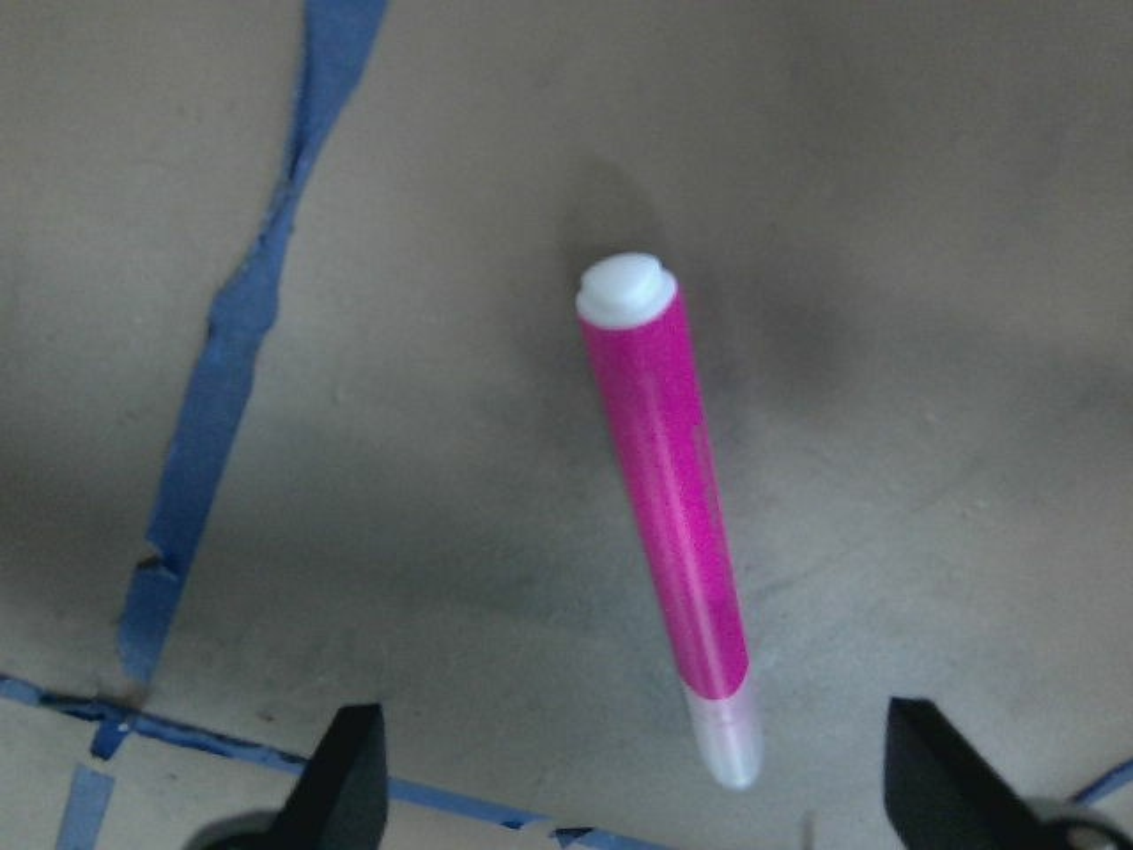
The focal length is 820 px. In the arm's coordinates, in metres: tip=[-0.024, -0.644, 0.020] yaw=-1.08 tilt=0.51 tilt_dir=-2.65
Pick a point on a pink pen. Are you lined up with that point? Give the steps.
Pink pen: pixel (673, 514)
Where the gripper would land: (624, 637)
Gap right in the picture ≈ 0.008 m
Gap up in the picture ≈ 0.045 m
Picture right, in the arm's axes = (cos(yaw), sin(yaw)) = (cos(-1.08), sin(-1.08)) = (0.471, -0.882)
Picture up, in the arm's axes = (-sin(yaw), cos(yaw)) = (0.882, 0.471)
Move = gap right × picture right + gap up × picture up = 0.008 × (0.471, -0.882) + 0.045 × (0.882, 0.471) = (0.043, 0.014) m
Target = tip + move = (-0.024, -0.644) + (0.043, 0.014) = (0.019, -0.630) m
Length of the move = √(0.043² + 0.014²) = 0.045 m
Lined up (within 0.02 m)? 0.045 ≥ 0.02, so no
